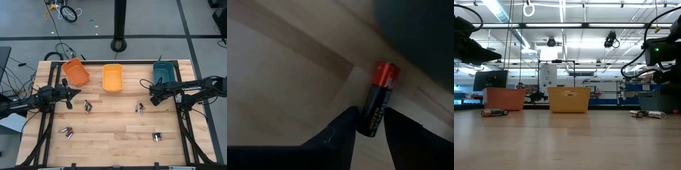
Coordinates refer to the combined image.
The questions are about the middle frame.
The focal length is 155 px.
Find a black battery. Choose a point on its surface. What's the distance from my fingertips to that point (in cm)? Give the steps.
Where the fingertips would meet: pixel (368, 112), depth ~ 10.9 cm
Black battery: pixel (380, 92), depth ~ 9.6 cm
Ahead = object depth - fingertip depth = 9.6 - 10.9 = -1.3 cm
Right of the fingertips ~ 0.6 cm
Down from the fingertips ~ -1.5 cm
Total distance = sqrt(ahead**2 + right**2 + down**2) = sqrt((-1.3)**2 + 0.6**2 + (-1.5)**2) = 2.1 cm
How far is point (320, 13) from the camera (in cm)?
9.0
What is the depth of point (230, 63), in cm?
8.6
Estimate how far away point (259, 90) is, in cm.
9.2
